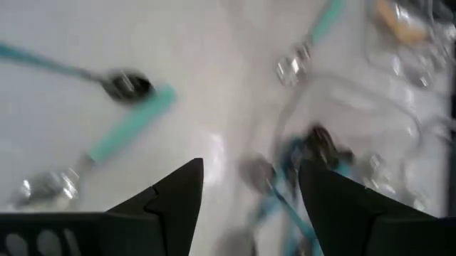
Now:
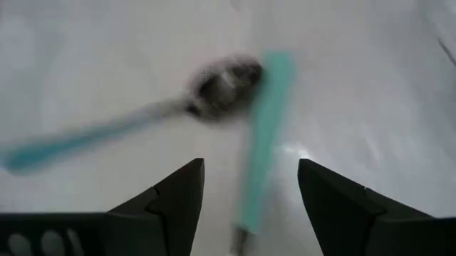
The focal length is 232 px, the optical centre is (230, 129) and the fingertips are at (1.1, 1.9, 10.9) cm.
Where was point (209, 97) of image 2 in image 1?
[118, 85]
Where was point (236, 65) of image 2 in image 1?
[138, 77]
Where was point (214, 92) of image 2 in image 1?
[121, 85]
